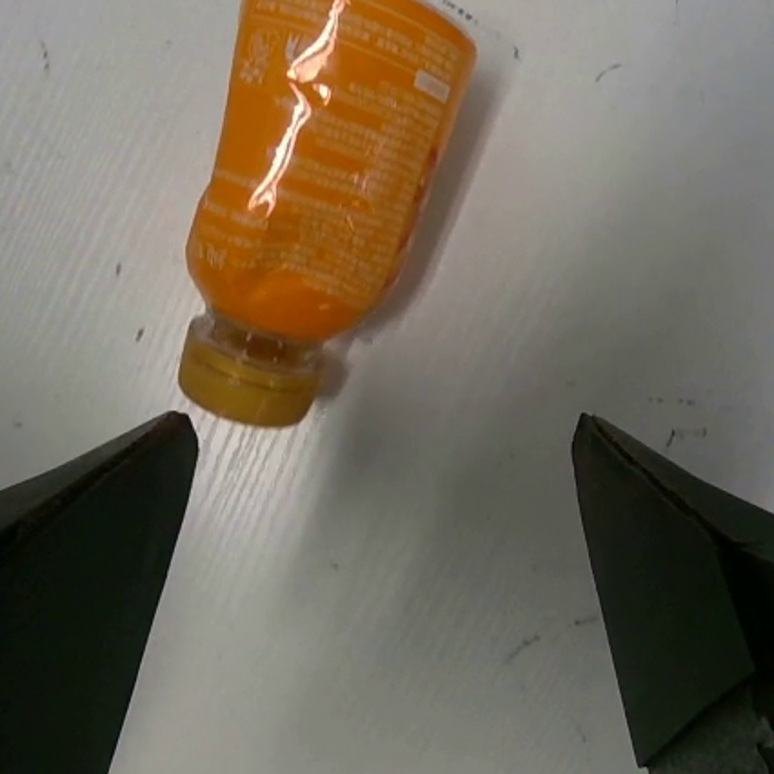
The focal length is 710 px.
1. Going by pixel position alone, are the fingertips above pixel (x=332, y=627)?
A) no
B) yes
B) yes
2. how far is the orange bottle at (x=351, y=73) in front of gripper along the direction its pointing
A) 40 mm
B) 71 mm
B) 71 mm
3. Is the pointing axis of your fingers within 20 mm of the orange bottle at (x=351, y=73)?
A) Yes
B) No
B) No
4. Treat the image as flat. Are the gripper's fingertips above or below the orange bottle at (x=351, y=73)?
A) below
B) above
A) below
